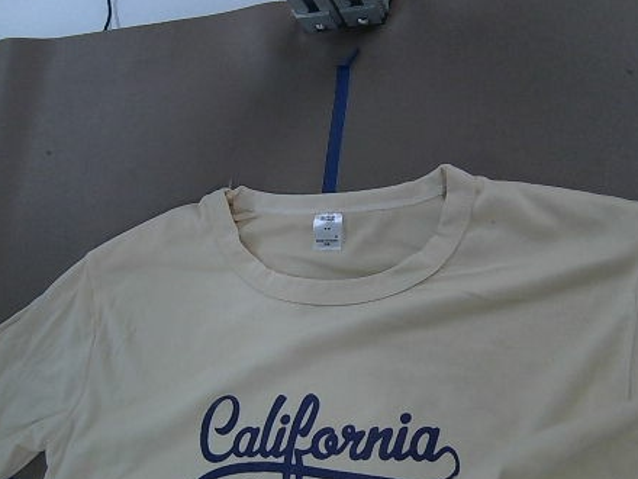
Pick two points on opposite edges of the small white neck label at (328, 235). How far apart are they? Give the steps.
Actual size ≈ 2.6 cm
Edges: (328, 214), (328, 250)
Size in the image = 250 - 214 = 36 px
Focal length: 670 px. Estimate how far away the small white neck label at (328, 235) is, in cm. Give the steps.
Distance = focal length × actual size / size in the image = 670 × 2.6 / 36 = 48.4 cm
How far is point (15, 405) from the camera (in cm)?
55.6
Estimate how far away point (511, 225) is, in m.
0.41
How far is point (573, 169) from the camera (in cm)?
40.9
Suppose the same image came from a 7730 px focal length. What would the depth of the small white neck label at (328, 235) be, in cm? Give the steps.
Distance = focal length × actual size / size in the image = 7730 × 2.6 / 36 = 558.3 cm
